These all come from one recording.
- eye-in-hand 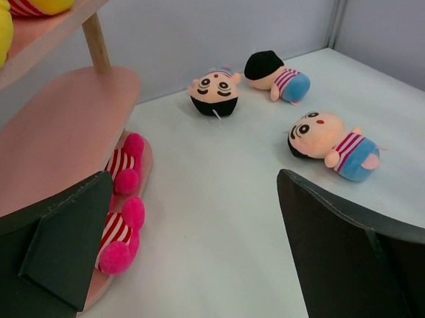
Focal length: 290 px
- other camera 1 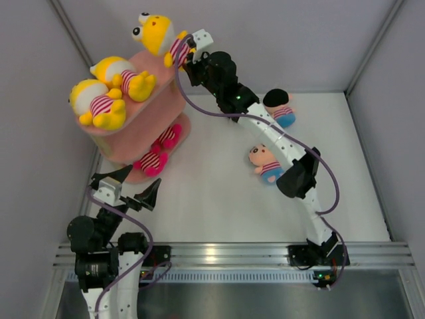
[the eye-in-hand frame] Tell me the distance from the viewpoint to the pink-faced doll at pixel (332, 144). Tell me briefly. Roughly 540 millimeters from the viewpoint.
